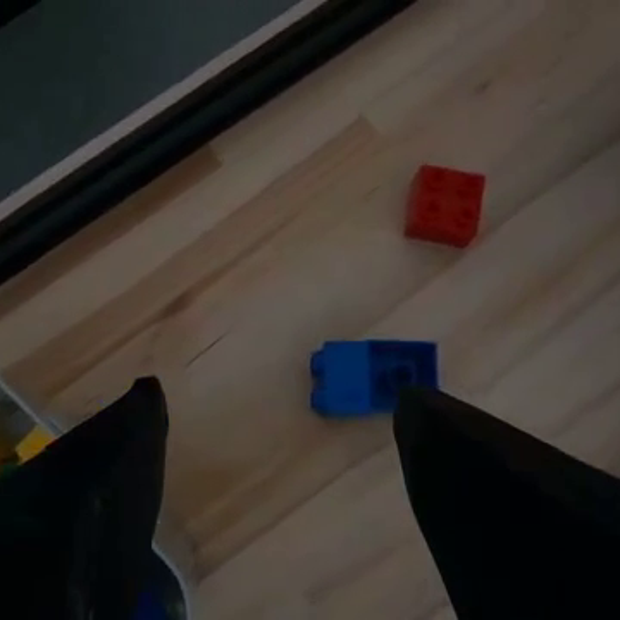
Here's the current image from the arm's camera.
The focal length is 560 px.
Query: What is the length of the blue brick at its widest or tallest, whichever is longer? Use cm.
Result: About 5.5cm
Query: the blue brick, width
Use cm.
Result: About 3.2cm
